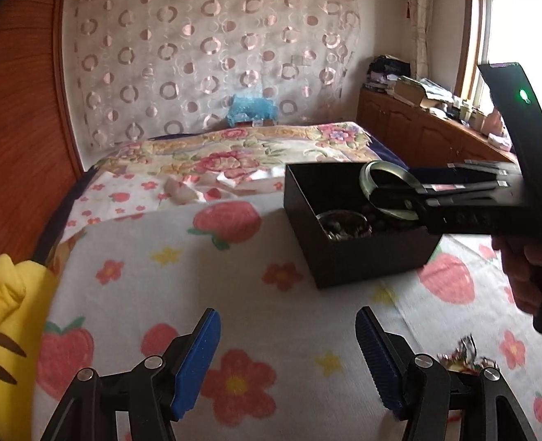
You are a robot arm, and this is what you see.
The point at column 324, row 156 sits 111.8 cm from the camera.
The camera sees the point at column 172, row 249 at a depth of 24.5 cm.
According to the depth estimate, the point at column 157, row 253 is 23.9 cm from the camera.
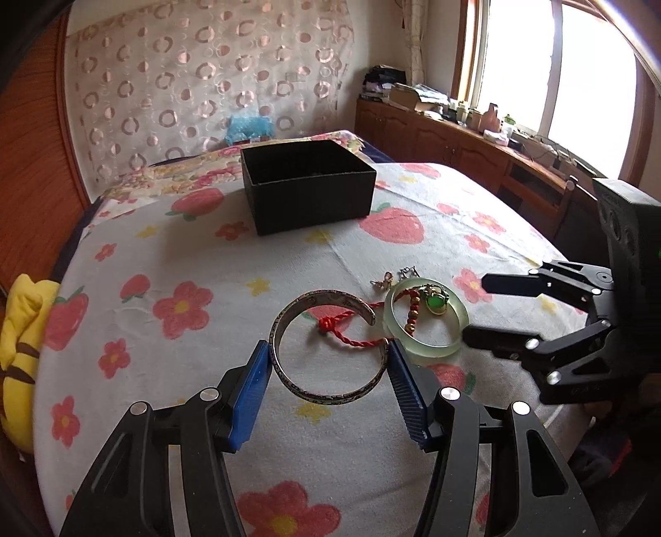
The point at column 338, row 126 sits 200.1 cm from the camera.
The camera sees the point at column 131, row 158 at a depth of 136.1 cm.
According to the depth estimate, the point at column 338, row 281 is 21.0 cm from the camera.
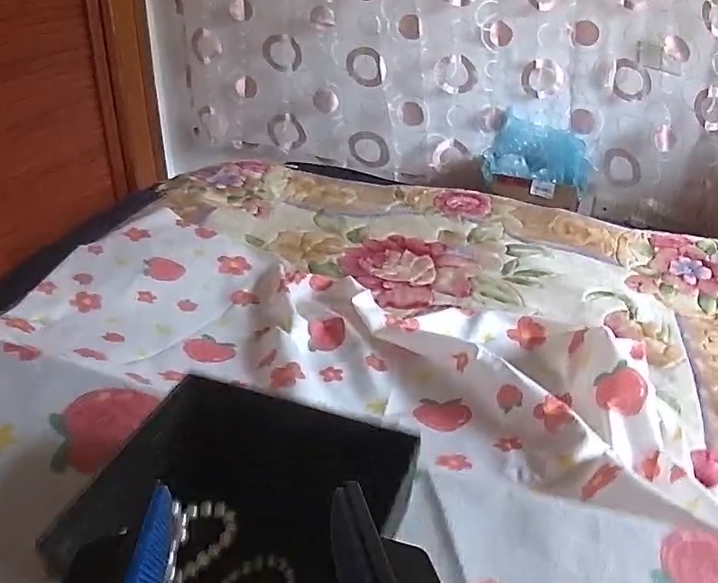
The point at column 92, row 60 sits 109.8 cm from the camera.
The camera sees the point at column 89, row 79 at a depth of 110.6 cm.
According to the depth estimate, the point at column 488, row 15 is 172.2 cm from the camera.
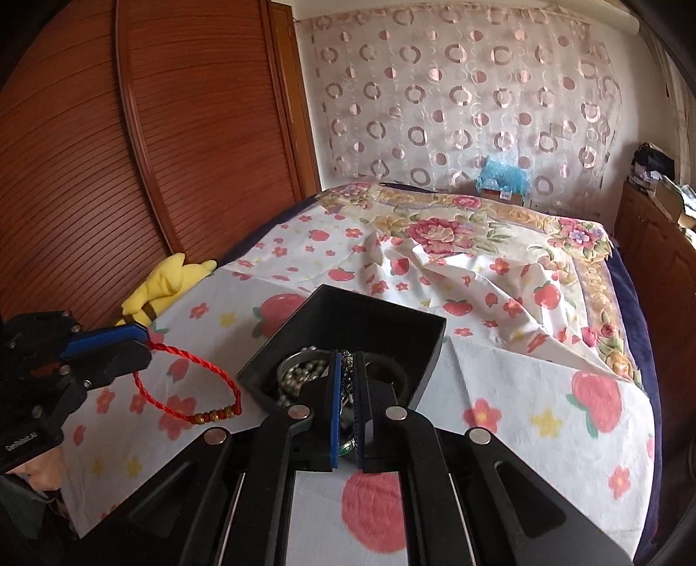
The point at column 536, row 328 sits 46.1 cm from the camera.
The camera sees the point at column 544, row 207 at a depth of 142.6 cm.
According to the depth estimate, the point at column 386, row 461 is 6.7 cm from the camera.
